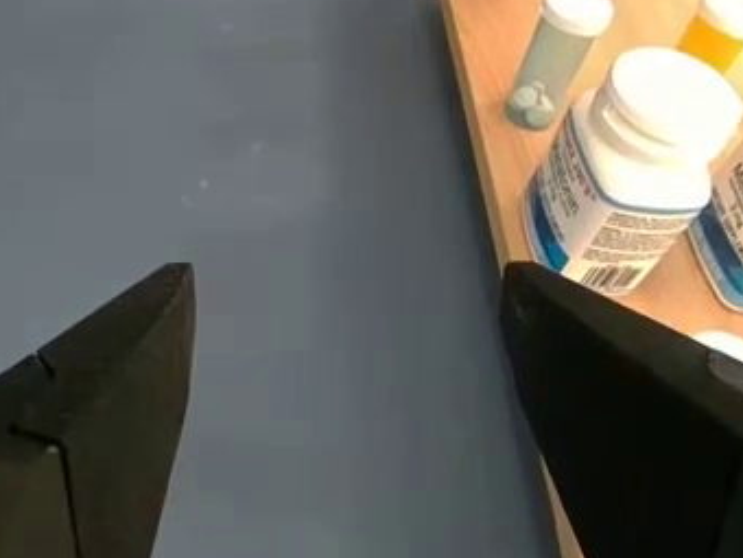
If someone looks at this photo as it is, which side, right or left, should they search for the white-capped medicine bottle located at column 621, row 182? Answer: Right.
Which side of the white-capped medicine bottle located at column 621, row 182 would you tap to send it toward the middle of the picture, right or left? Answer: Right.
